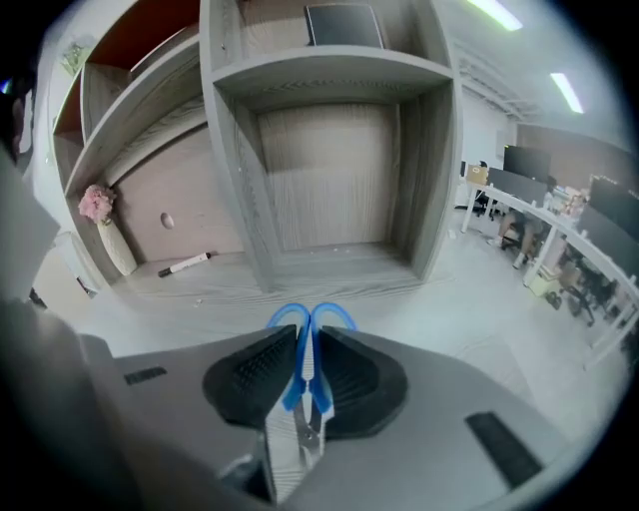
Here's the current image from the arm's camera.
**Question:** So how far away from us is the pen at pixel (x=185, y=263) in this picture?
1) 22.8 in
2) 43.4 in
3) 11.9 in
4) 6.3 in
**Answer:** 3

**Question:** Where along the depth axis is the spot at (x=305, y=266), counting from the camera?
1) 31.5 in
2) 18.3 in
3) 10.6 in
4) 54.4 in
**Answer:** 3

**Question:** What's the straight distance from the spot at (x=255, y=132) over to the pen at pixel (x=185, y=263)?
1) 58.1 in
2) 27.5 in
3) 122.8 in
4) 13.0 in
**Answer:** 4

